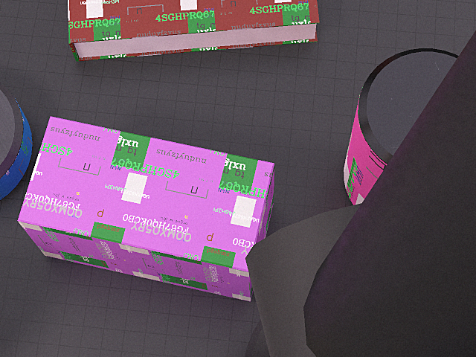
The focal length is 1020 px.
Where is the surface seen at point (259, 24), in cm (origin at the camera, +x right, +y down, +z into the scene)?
(1.4, -9.7, 64.5)

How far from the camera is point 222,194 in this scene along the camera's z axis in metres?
0.56

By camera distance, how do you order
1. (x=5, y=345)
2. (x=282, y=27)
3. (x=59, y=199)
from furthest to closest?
(x=282, y=27), (x=5, y=345), (x=59, y=199)

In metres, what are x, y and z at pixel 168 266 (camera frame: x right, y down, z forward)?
(-0.039, 0.050, 0.576)

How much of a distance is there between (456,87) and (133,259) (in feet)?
1.22

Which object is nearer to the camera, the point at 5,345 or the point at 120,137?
the point at 120,137

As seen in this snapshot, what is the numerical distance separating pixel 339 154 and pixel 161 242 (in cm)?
15.0

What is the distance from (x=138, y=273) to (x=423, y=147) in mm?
377

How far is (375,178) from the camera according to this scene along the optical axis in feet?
1.83

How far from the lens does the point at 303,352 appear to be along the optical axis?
1.376ft

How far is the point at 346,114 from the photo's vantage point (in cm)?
65.2

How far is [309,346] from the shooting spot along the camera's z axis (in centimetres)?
41.6

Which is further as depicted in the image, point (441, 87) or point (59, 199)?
point (59, 199)

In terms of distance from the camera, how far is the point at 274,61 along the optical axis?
2.185 ft

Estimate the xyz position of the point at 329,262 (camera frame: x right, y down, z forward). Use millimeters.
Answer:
(34, 31, 378)

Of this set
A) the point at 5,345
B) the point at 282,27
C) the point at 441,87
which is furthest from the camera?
the point at 282,27

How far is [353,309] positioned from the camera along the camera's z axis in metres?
0.34

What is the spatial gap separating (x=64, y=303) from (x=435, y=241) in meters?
0.39

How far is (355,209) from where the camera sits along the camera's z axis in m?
0.42

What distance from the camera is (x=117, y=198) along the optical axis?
0.56 m

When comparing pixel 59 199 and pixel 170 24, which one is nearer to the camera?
pixel 59 199

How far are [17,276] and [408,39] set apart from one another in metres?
0.29

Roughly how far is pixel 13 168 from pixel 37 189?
0.07 m
